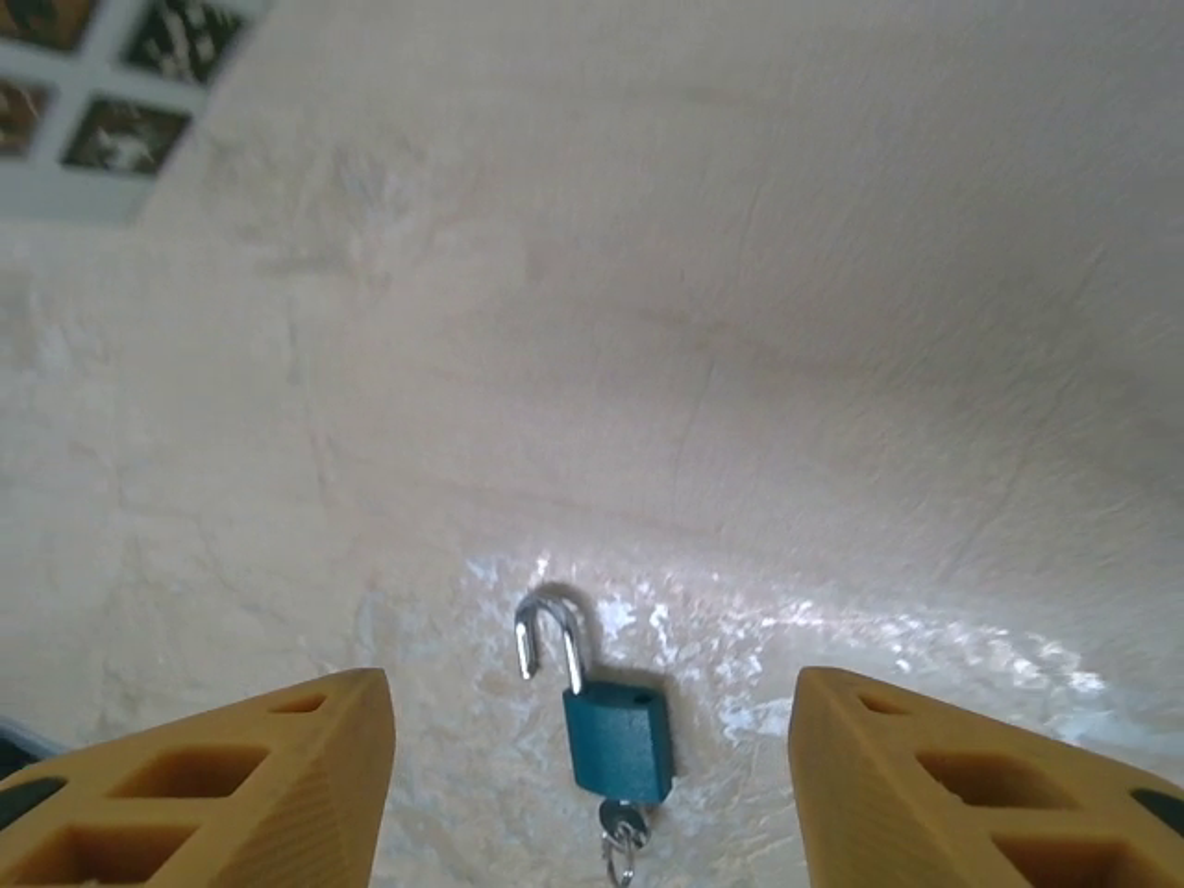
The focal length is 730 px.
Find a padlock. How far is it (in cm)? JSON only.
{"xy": [618, 722], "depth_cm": 16.9}
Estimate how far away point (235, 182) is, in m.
0.213
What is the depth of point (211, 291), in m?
0.226
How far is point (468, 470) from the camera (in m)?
0.189
